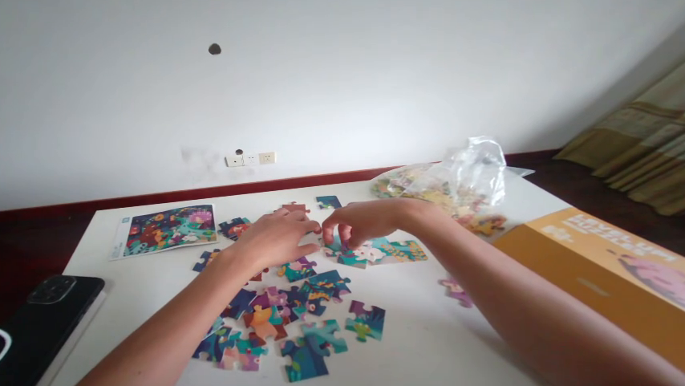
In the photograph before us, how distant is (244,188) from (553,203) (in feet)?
4.475

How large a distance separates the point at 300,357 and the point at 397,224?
22.8cm

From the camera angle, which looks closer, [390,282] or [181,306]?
[181,306]

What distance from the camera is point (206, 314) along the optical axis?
21.9 centimetres

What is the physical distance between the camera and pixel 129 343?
0.179m

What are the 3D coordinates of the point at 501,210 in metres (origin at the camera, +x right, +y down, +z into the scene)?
(0.277, 0.045, 0.541)

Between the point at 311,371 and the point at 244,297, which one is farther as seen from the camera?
the point at 244,297

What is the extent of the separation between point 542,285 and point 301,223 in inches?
9.98

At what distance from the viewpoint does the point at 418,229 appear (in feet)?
0.961

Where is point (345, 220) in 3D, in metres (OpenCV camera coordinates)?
(0.002, 0.050, 0.352)

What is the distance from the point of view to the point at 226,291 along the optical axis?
238 mm

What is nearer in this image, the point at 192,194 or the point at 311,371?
the point at 311,371

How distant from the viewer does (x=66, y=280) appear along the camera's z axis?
238 mm

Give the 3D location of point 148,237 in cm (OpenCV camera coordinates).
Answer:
(-33.4, 10.2, 36.0)

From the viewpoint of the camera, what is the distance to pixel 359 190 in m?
0.536

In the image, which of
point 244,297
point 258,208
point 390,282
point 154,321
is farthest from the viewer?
point 258,208

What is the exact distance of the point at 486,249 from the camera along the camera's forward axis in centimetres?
29.2

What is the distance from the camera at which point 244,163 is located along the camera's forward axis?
128.4 cm

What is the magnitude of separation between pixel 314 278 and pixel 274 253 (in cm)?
10.0

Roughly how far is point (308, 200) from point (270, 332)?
11.92 inches

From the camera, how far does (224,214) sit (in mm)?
431

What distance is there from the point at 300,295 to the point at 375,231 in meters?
0.153

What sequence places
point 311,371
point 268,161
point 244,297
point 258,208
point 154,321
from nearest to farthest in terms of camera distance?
point 154,321, point 311,371, point 244,297, point 258,208, point 268,161
